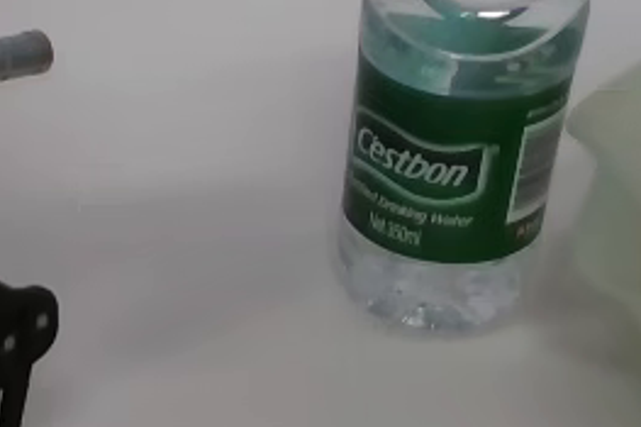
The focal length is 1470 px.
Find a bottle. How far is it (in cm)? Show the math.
Position in the image: (456, 74)
Endpoints: (360, 27), (577, 56)
Apparent size = sqrt((577 - 360)**2 + (56 - 27)**2) = 219 px
Actual size ~ 5.8 cm
Depth = focal length * actual size / apparent size = 1470 * 5.8 / 219 = 38.9 cm
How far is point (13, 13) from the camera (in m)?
0.613
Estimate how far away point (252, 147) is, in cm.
53.3
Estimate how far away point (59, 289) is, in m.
0.463
